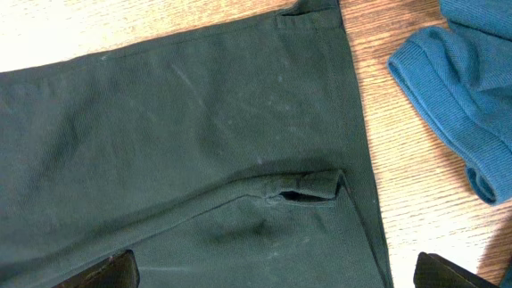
Along the approach direction, how far must the gripper still advance to reach the fabric at <483, 74> (centimetres)? Roughly is fine. -> 11
How far left/right must the TCP travel to sit in line with the fabric at <483, 74> (centimetres)? Roughly is fine. Use signs: + is right. -> +12
